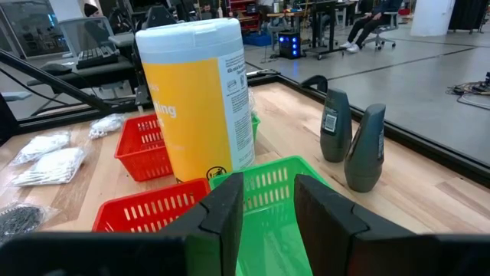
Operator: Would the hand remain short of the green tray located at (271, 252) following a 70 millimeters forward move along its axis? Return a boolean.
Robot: True
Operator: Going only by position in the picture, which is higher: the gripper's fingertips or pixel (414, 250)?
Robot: The gripper's fingertips
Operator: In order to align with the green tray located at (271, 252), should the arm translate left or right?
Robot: right
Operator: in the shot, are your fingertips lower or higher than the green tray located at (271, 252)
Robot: Higher
